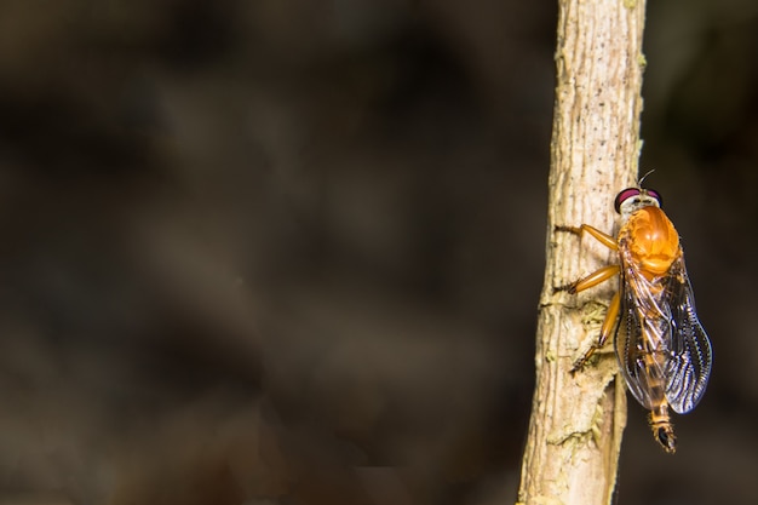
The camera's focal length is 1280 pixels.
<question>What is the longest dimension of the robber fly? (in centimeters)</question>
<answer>I'd put the robber fly at 1.9 cm.</answer>
